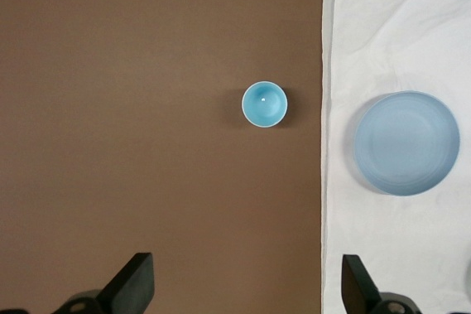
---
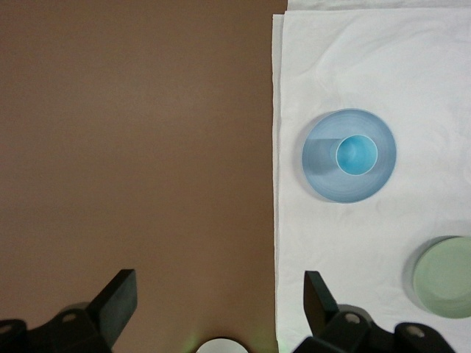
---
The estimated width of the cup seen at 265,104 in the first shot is 3.3 inches.
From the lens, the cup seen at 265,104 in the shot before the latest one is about 24.1 inches away.
